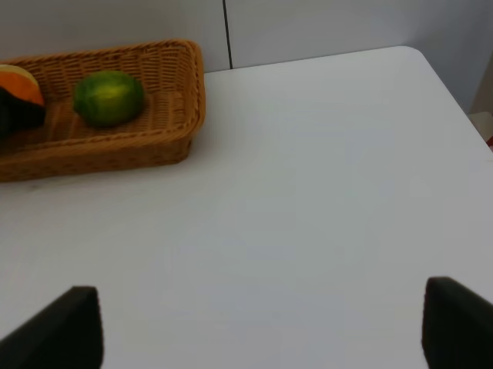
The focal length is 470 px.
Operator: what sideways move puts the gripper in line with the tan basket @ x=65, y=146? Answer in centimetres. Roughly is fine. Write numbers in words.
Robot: left: eighteen centimetres
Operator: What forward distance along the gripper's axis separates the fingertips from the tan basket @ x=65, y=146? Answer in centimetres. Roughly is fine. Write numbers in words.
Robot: thirty-eight centimetres
